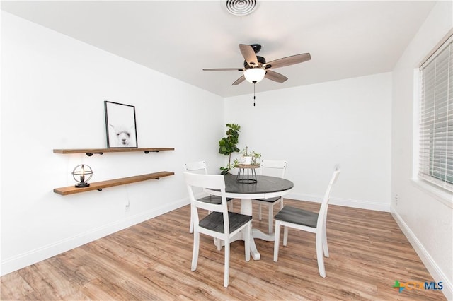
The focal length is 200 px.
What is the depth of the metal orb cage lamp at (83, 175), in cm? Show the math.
Edge pixels: (82, 163), (82, 187)
Physical size ≈ 29.0 cm
Size in pixels = 187 - 163 = 24 px
Depth = focal length * physical size / size in pixels = 200 * 29.0 / 24 = 241.7 cm
